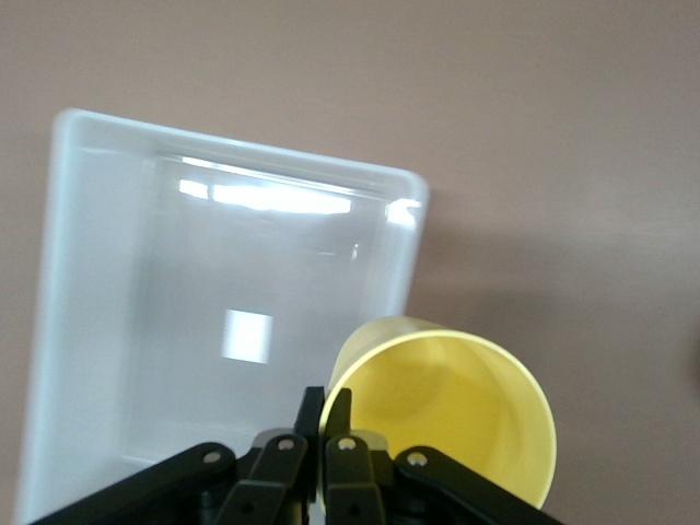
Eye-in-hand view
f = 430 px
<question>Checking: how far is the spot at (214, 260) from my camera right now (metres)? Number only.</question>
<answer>0.382</answer>
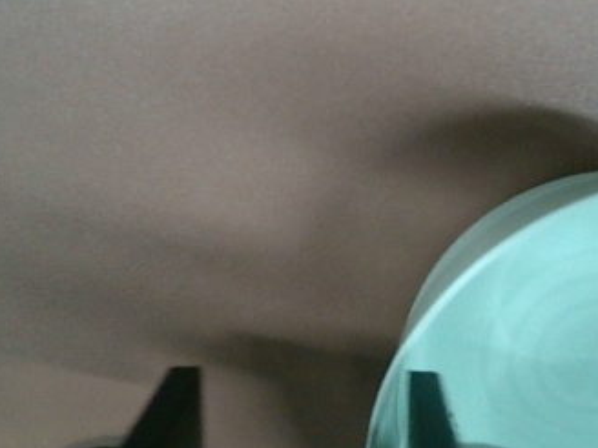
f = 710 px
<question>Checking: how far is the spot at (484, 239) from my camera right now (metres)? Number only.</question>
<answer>0.154</answer>
